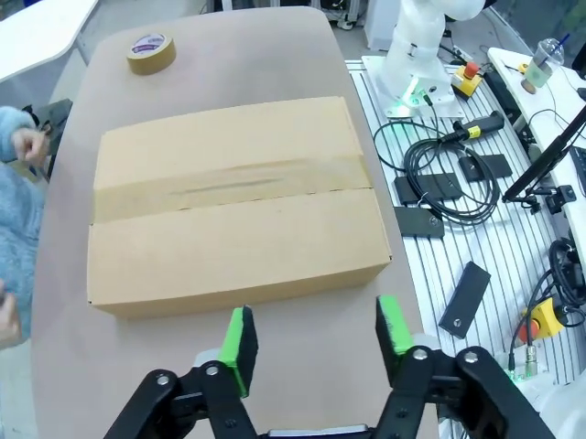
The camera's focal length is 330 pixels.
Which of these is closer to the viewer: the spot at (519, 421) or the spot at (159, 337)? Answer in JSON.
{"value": "spot at (519, 421)"}
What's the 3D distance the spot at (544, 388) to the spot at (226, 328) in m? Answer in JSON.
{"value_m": 0.51}
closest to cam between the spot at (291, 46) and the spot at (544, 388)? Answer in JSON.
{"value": "spot at (544, 388)"}
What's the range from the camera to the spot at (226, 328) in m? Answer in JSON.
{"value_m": 0.42}
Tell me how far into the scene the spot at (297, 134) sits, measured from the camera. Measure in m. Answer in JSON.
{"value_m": 0.42}
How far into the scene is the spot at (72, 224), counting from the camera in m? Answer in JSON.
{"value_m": 0.47}
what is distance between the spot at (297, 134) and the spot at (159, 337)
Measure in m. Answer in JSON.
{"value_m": 0.33}
